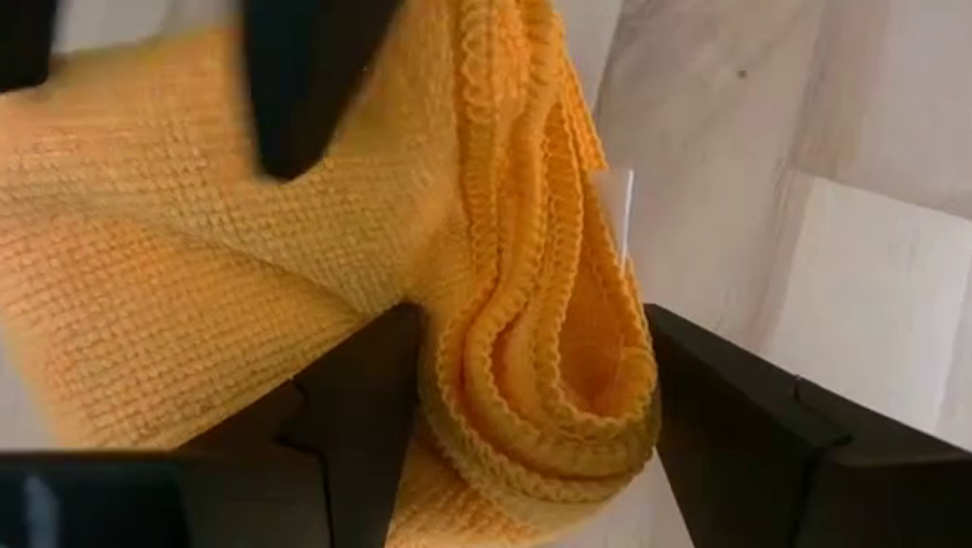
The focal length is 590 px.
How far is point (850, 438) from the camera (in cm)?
6.0
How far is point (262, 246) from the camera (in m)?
0.103
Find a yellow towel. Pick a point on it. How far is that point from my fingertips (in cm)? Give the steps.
Where the fingertips would meet: pixel (536, 326), depth ≈ 10.9 cm
Yellow towel: pixel (179, 275), depth ≈ 10.2 cm
Ahead = object depth − fingertip depth = 10.2 − 10.9 = -0.7 cm
Right of the fingertips ≈ -6.3 cm
Down from the fingertips ≈ -1.0 cm
Total distance = √(ahead² + right² + down²) = √((-0.7)² + (-6.3)² + (-1.0)²) = 6.4 cm
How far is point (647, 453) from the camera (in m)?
0.093
